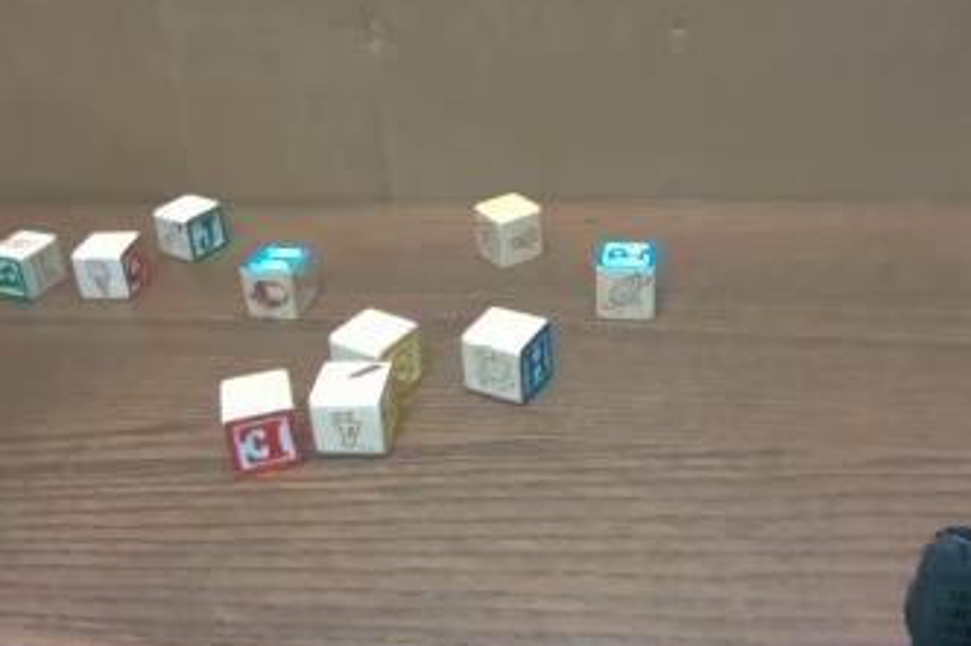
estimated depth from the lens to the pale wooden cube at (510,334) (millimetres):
433
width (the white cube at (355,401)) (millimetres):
37
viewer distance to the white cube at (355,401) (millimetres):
396
